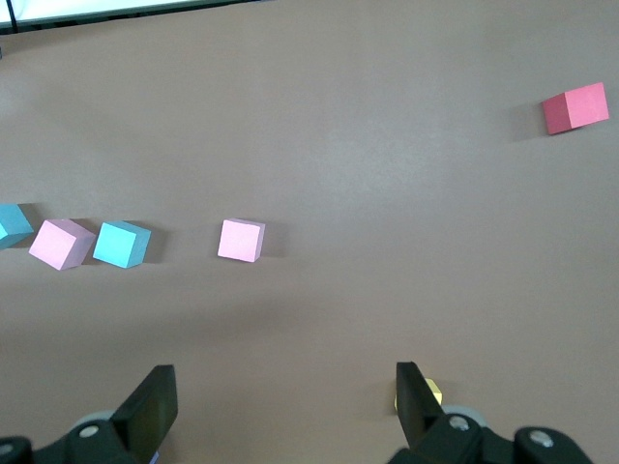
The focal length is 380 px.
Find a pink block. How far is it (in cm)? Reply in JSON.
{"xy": [242, 236], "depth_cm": 60.2}
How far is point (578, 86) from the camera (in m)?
0.639
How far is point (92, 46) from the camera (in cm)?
64.3
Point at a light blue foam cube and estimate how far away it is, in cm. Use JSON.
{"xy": [121, 246], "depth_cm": 61.1}
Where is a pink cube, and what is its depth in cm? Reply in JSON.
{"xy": [581, 106], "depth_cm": 58.7}
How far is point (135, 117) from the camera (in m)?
0.652
